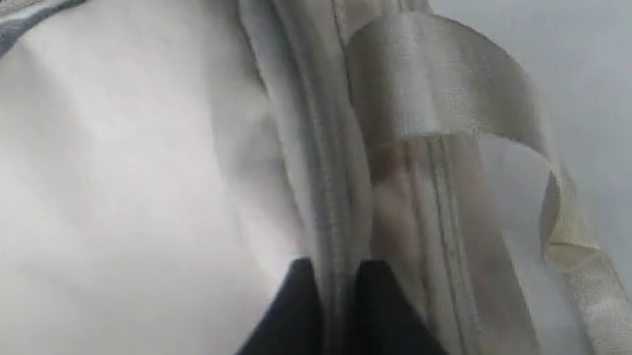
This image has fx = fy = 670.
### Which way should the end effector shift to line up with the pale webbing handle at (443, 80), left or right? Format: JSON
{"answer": "right"}

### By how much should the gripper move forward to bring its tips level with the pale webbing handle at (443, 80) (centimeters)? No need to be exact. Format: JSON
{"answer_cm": 4}

